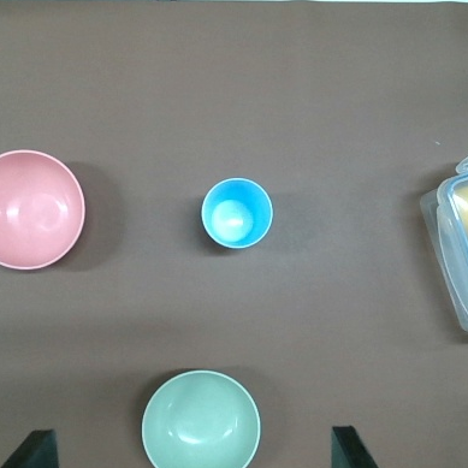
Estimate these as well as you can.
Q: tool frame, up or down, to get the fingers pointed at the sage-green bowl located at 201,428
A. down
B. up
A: A. down
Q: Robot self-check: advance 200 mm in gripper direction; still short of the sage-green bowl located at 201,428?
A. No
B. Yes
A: B. Yes
